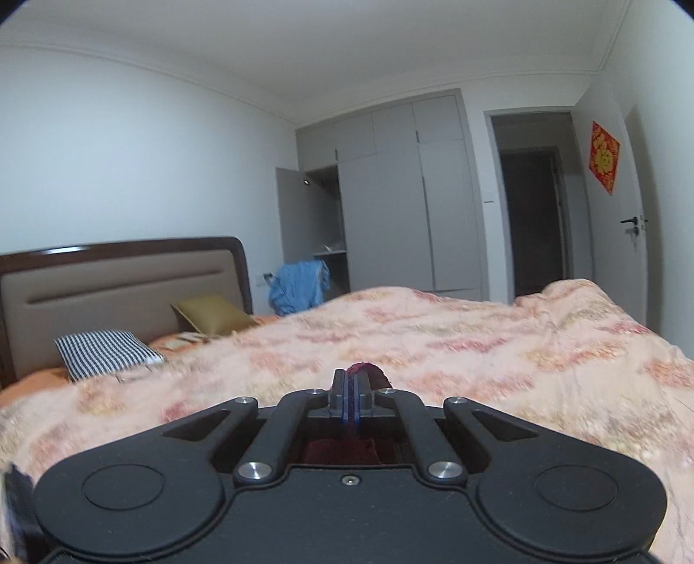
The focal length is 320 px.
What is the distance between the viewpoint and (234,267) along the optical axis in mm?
2212

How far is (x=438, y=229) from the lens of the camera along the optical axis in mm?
2724

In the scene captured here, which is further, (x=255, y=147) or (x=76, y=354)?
(x=255, y=147)

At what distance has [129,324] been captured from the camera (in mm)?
1435

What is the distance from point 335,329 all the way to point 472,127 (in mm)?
2281

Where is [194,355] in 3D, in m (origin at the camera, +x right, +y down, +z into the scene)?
(-0.539, 0.193, 1.014)

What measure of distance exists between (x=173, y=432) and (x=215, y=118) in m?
2.912

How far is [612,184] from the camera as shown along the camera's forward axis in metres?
1.639

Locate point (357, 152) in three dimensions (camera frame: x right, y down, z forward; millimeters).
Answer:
(59, -1425, 2954)

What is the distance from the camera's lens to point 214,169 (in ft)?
7.533

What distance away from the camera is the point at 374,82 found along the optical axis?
272.1cm

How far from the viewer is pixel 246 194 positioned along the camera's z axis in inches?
103.25

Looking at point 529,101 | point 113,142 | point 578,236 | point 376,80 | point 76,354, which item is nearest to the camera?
point 76,354

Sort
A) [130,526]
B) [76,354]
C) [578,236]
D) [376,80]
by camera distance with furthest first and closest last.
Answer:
[578,236], [376,80], [76,354], [130,526]

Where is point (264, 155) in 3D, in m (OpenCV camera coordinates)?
(-0.830, -1.368, 2.814)

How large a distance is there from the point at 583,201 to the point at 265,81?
3.704 m

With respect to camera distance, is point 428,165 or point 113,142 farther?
point 428,165

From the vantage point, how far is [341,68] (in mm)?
2446

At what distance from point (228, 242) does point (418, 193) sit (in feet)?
5.459

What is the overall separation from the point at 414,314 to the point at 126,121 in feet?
7.184

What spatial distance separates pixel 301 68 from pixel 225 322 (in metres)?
2.326

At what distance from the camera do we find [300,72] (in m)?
2.448

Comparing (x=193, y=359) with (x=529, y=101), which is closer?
(x=193, y=359)
